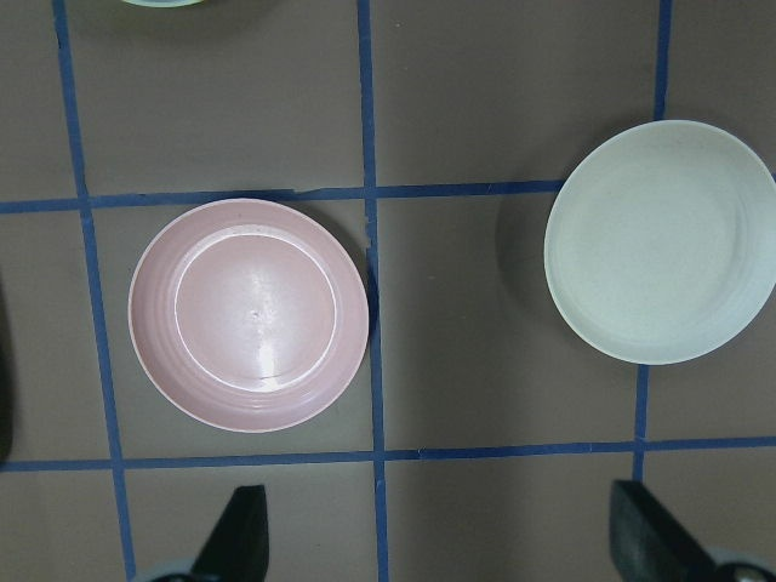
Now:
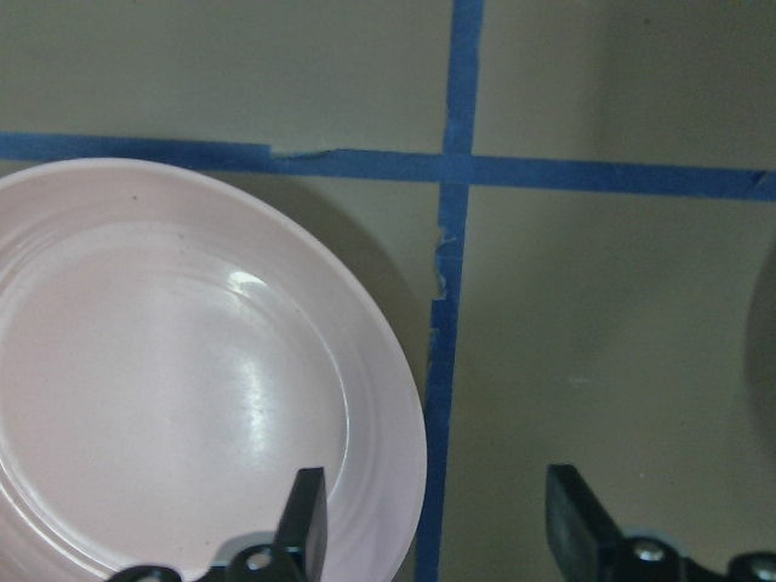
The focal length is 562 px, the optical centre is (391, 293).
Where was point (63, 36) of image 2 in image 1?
[207, 152]
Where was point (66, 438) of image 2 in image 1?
[207, 328]
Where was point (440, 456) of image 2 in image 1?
[377, 318]
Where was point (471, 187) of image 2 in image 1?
[377, 199]
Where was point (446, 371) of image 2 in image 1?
[376, 279]
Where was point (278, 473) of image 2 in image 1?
[306, 334]
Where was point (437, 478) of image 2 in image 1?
[377, 329]
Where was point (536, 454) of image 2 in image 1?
[419, 313]
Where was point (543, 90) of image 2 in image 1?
[401, 159]
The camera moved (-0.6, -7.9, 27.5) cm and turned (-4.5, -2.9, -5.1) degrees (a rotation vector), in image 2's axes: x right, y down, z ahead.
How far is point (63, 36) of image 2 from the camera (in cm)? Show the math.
Same point in image 1: (207, 152)
Lens distortion: small
With the camera's turn undone = (207, 152) rotated by (4.5, 2.9, 5.1) degrees = (249, 92)
Shift in x = 249 - 63 = 186 px
Pixels from centre = 249 - 391 = -142 px
Depth = (focal length * move right - pixels from centre * move ahead) / shift = (562 * (-0.6) - (-142) * 27.5) / 186 = (-337.2 - (-3905)) / 186 = 3567.8 / 186 = 19.2 cm
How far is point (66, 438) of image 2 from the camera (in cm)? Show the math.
Same point in image 1: (207, 328)
Lens distortion: small
With the camera's turn undone = (207, 328) rotated by (4.5, 2.9, 5.1) degrees = (238, 269)
Shift in x = 238 - 66 = 172 px
Pixels from centre = 238 - 391 = -153 px
Depth = (focal length * move right - pixels from centre * move ahead) / shift = (562 * (-0.6) - (-153) * 27.5) / 172 = (-337.2 - (-4207.5)) / 172 = 3870.3 / 172 = 22.5 cm
